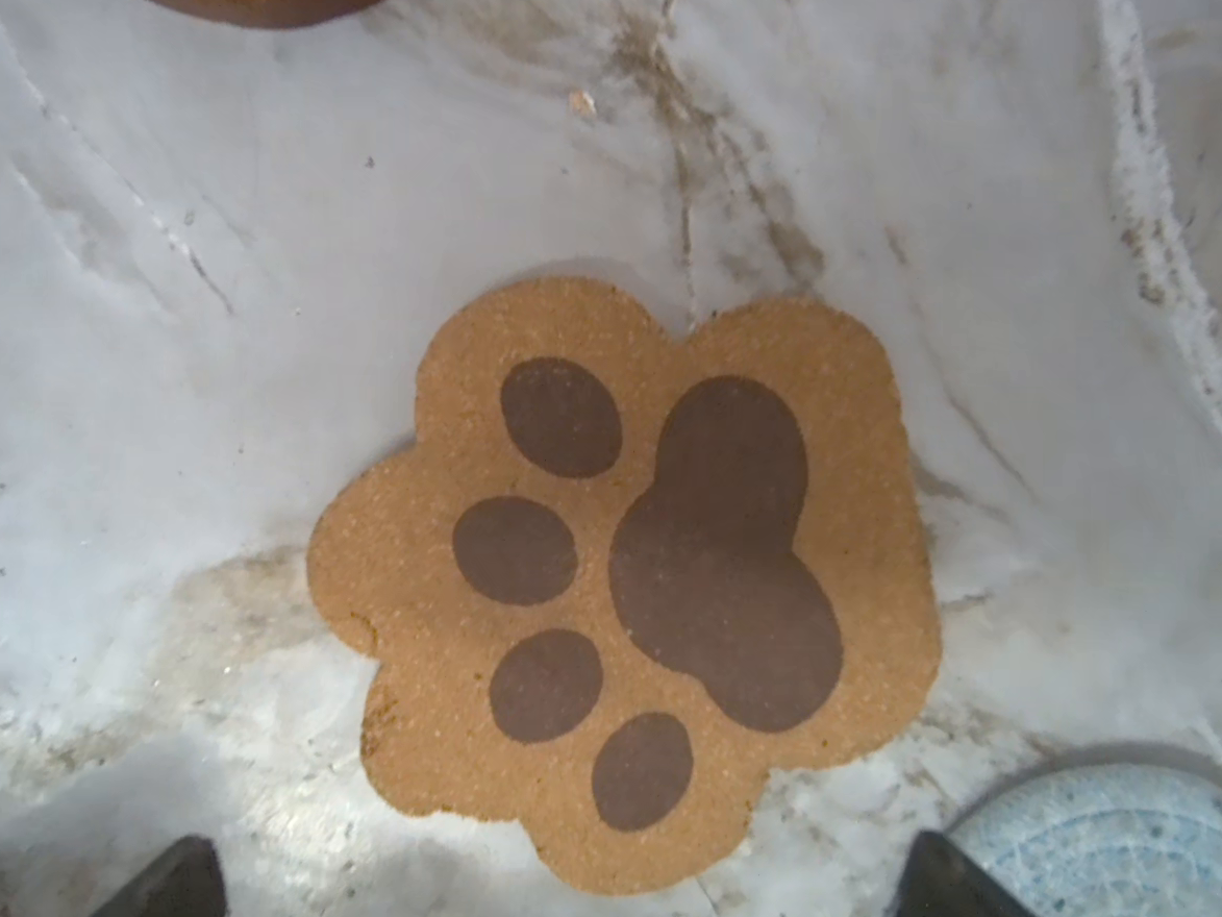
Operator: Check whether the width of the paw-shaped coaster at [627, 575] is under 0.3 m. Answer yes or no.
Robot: yes
